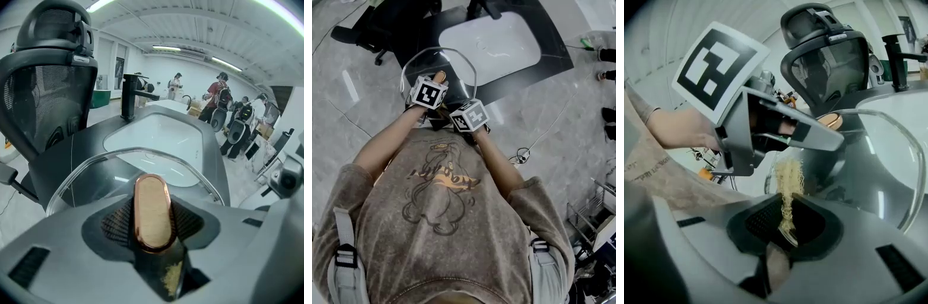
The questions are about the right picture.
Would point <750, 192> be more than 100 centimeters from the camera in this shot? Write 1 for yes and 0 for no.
1
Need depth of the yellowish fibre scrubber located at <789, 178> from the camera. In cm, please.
9.4 centimeters
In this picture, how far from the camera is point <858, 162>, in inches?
4.1 inches
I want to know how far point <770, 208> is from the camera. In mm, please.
64 millimeters
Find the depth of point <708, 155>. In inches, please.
111.7 inches
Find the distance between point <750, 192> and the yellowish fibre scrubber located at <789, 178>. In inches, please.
69.3 inches
